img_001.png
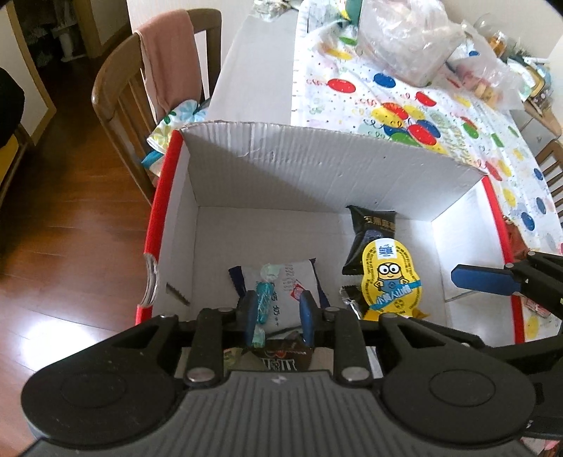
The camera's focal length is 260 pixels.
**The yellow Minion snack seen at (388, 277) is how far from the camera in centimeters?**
20.7

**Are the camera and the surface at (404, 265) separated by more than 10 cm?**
yes

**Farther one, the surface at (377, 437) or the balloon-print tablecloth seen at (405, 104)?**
balloon-print tablecloth seen at (405, 104)

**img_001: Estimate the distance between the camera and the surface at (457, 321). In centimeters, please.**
22.5

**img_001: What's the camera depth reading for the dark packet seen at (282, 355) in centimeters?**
18.2

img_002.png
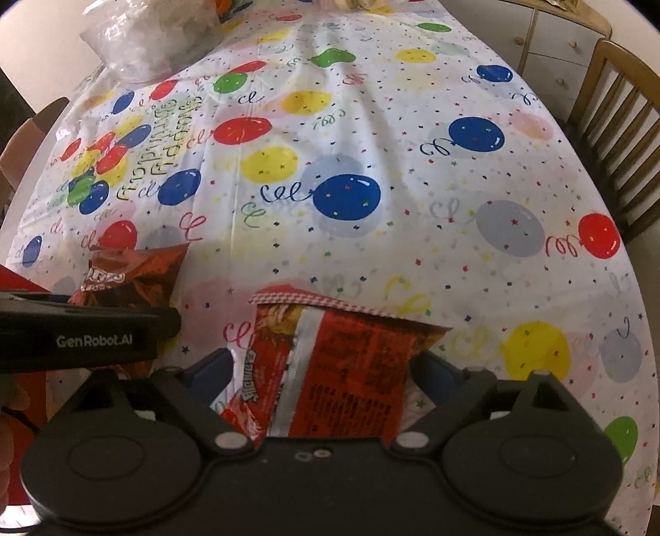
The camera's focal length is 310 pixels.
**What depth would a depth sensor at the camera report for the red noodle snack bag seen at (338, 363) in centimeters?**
13.1

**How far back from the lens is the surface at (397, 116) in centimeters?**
22.8

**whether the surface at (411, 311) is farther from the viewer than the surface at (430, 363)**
yes

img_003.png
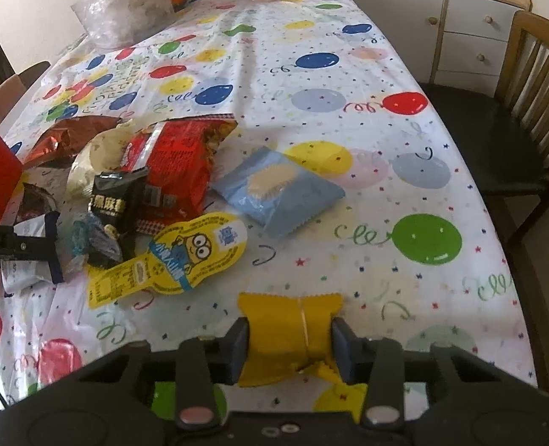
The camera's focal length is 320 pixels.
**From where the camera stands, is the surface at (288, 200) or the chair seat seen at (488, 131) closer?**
surface at (288, 200)

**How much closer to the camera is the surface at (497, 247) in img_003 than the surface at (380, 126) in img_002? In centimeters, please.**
5.1

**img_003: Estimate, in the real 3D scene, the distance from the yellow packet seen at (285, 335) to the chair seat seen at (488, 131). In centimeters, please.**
86.6

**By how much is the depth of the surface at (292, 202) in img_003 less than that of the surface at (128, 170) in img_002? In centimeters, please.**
5.4

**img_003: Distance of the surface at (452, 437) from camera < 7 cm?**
yes

